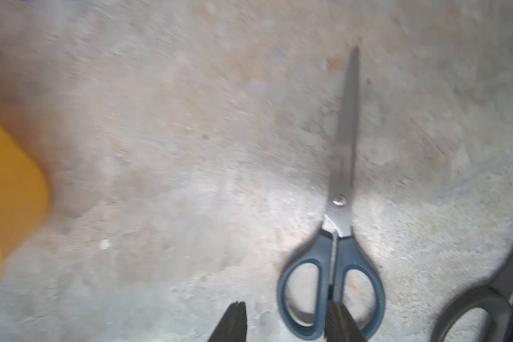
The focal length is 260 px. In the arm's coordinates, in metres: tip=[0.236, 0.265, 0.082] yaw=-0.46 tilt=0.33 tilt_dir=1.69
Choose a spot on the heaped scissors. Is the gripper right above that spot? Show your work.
Heaped scissors: at (333, 265)
Going straight down, the gripper lands at: (310, 226)
Error right in the image ≈ 0.015 m
Error up in the image ≈ -0.021 m
Image right, in the arm's axes = (cos(yaw), sin(yaw)) = (cos(-0.46), sin(-0.46)) = (0.896, -0.444)
Image up, in the arm's axes = (-sin(yaw), cos(yaw)) = (0.444, 0.896)
Move = error right × image right + error up × image up = 0.015 × (0.896, -0.444) + (-0.021) × (0.444, 0.896) = (0.004, -0.025) m
Goal = tip + move = (0.236, 0.265) + (0.004, -0.025) = (0.240, 0.240) m
Length of the move = √(0.004² + (-0.025)²) = 0.025 m
Lined up (within 0.02 m)? 0.025 ≥ 0.02, so no
